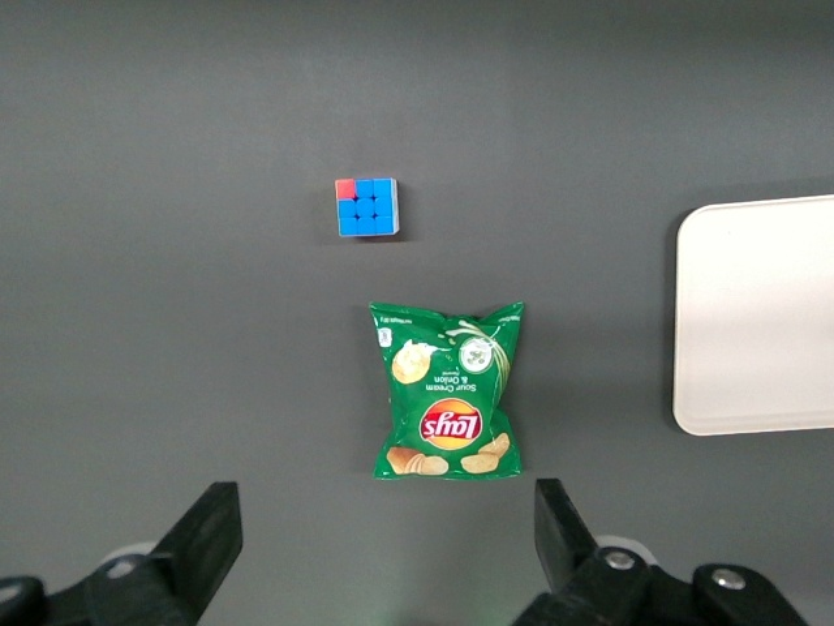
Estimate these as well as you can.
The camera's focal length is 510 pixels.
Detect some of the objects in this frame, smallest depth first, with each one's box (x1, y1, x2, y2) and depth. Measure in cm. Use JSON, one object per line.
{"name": "blue puzzle cube", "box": [335, 179, 399, 237], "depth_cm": 49.8}
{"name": "green chip bag", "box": [370, 303, 524, 480], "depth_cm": 53.4}
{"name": "white tray", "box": [674, 196, 834, 436], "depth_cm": 56.4}

